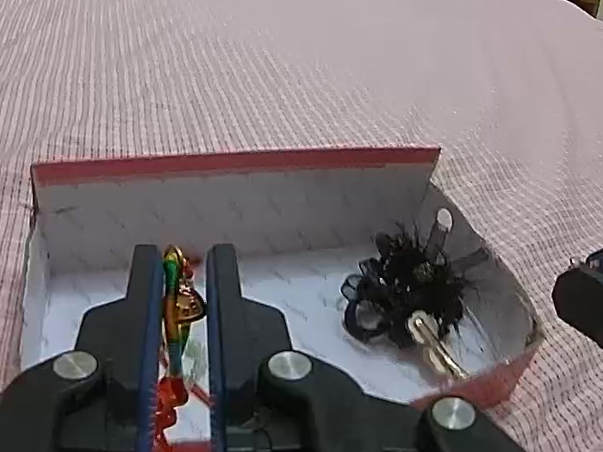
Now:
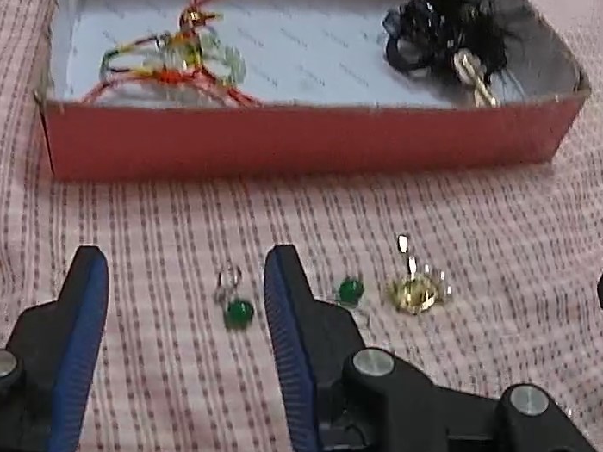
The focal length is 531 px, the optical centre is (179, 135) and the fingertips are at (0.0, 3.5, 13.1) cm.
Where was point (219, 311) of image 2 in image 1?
out of view
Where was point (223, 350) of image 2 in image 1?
out of view
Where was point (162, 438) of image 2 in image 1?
out of view
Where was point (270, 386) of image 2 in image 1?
out of view
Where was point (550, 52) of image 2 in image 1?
[505, 296]
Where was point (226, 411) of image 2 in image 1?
out of view
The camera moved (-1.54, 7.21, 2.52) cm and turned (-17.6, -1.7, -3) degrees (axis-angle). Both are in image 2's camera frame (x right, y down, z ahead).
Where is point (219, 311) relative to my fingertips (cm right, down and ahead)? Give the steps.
Same point in image 1: out of view, so can't triangulate
Depth ~ 18.4 cm
Right of the camera ~ 1.5 cm
Down from the camera ~ 6.4 cm
Offset = (right, down, depth) - fingertips = (1.5, 6.4, 18.4) - (0.0, 3.5, 13.1) = (1.5, 2.9, 5.3) cm
Would the fingertips close on that exact spot? no
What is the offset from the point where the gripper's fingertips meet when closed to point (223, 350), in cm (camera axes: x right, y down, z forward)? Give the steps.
Same point in image 1: out of view, so can't triangulate
Depth ~ 17.2 cm
Right of the camera ~ 1.5 cm
Down from the camera ~ 7.4 cm
Offset = (right, down, depth) - fingertips = (1.5, 7.4, 17.2) - (0.0, 3.5, 13.1) = (1.5, 3.9, 4.1) cm
Would the fingertips close on that exact spot? no
